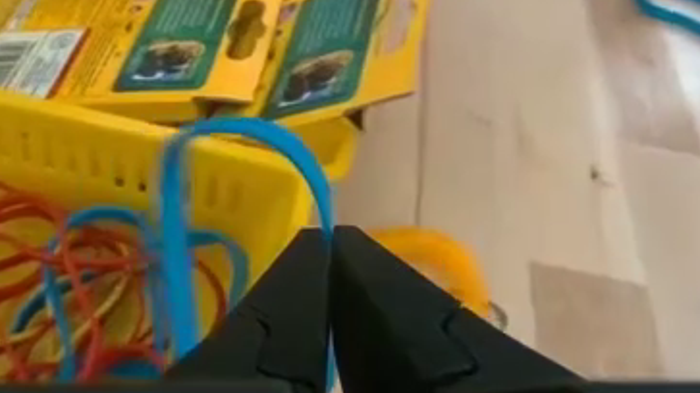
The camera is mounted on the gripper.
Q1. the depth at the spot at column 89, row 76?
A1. Approximately 205 mm.

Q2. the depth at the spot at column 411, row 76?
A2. Approximately 161 mm.

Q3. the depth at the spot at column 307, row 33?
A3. Approximately 201 mm.

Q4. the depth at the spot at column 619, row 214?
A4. Approximately 269 mm.

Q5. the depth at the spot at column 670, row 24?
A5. Approximately 356 mm.

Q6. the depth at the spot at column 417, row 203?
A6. Approximately 248 mm.

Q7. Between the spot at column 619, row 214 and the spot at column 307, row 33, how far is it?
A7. The distance is about 153 mm.

